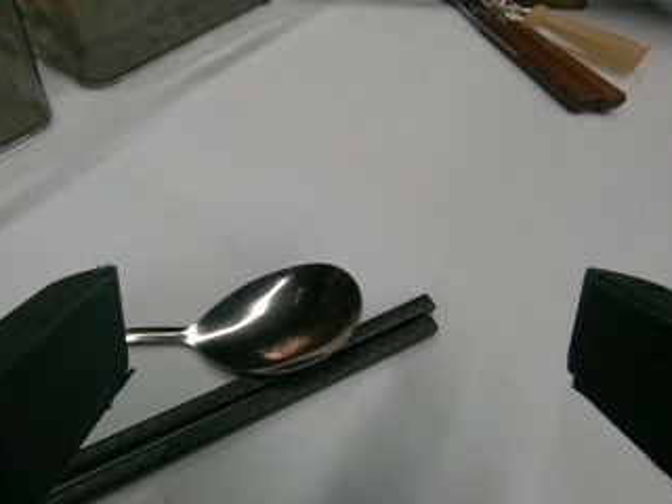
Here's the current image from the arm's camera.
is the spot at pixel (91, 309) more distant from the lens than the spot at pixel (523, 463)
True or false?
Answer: False
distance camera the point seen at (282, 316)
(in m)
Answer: Approximately 0.14 m
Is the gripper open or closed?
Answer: It is open.
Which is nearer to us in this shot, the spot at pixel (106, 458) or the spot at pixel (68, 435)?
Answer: The spot at pixel (68, 435)
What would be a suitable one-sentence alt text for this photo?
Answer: A robot gripper's view of a white table with utensils on it and clear containers in the background.
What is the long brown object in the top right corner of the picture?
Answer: It is a brown, wood-look handle, apparently of a utensil.
